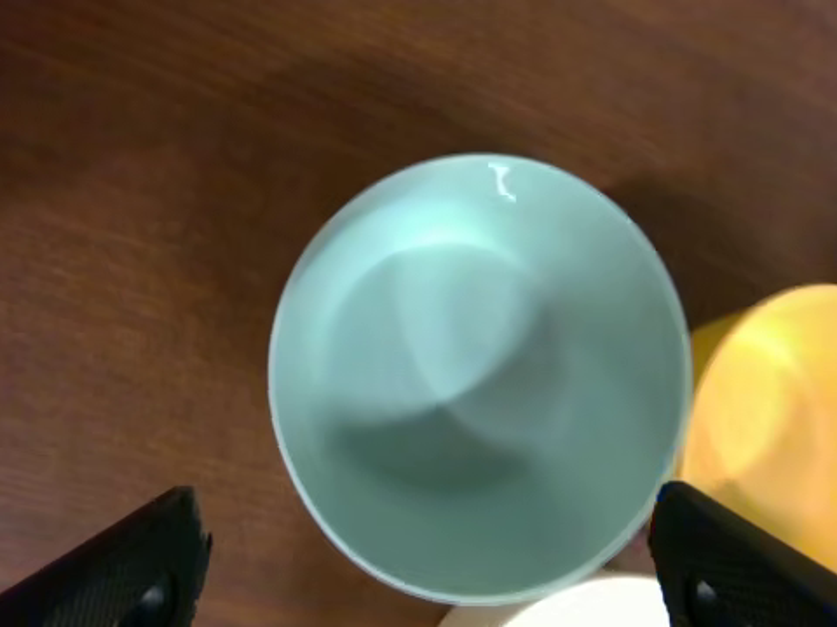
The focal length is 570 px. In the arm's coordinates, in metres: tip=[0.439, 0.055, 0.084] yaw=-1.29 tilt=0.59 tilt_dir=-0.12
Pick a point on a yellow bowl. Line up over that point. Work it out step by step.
Yellow bowl: pixel (818, 434)
Where the gripper would land: (359, 441)
Error right in the picture ≈ 0.187 m
Error up in the picture ≈ -0.003 m
Picture right, in the arm's axes = (cos(yaw), sin(yaw)) = (cos(-1.29), sin(-1.29)) = (0.277, -0.961)
Picture up, in the arm's axes = (-sin(yaw), cos(yaw)) = (0.961, 0.277)
Move = error right × picture right + error up × picture up = 0.187 × (0.277, -0.961) + (-0.003) × (0.961, 0.277) = (0.049, -0.181) m
New position = tip + move = (0.439, 0.055) + (0.049, -0.181) = (0.488, -0.126) m
Length of the move = √(0.049² + (-0.181)²) = 0.188 m
Lined up already (within 0.02 m)? 0.188 ≥ 0.02, so no
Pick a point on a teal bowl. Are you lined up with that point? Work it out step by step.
Teal bowl: pixel (475, 377)
Where the gripper would land: (359, 441)
Error right in the picture ≈ 0.040 m
Error up in the picture ≈ 0.021 m
Picture right, in the arm's axes = (cos(yaw), sin(yaw)) = (cos(-1.29), sin(-1.29)) = (0.277, -0.961)
Picture up, in the arm's axes = (-sin(yaw), cos(yaw)) = (0.961, 0.277)
Move = error right × picture right + error up × picture up = 0.040 × (0.277, -0.961) + 0.021 × (0.961, 0.277) = (0.031, -0.033) m
New position = tip + move = (0.439, 0.055) + (0.031, -0.033) = (0.470, 0.022) m
Length of the move = √(0.031² + (-0.033)²) = 0.045 m
Lined up (within 0.02 m)? 0.045 ≥ 0.02, so no
